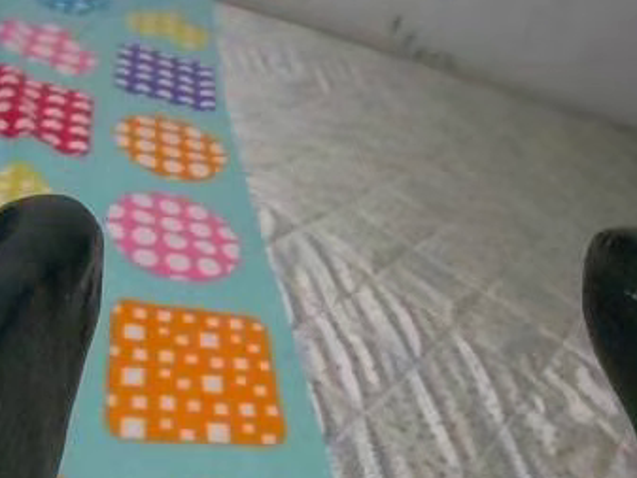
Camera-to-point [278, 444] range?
0.578 m

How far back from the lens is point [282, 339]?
0.677 m

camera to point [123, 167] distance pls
0.791 m

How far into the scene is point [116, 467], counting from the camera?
0.508 m

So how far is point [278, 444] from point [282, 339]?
0.118 m

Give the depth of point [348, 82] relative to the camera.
1.248 m

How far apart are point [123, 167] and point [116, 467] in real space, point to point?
0.366 m

